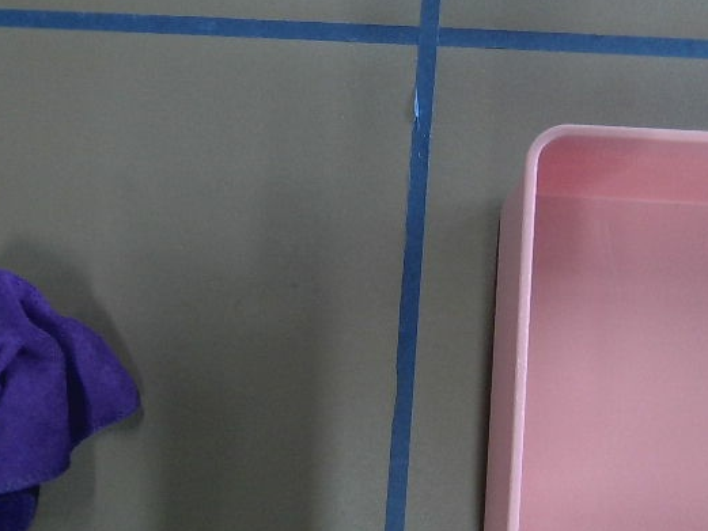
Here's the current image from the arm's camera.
Query: Give the depth of pixel column 22, row 515 relative to the camera.
A) 225 mm B) 335 mm
Result: B) 335 mm
Query: I want to know how far pixel column 21, row 38 is from the camera.
A) 160 mm B) 352 mm C) 772 mm
Result: B) 352 mm
Query: Pixel column 504, row 86 is how far from the camera?
A) 162 mm B) 112 mm C) 233 mm D) 335 mm
Result: D) 335 mm
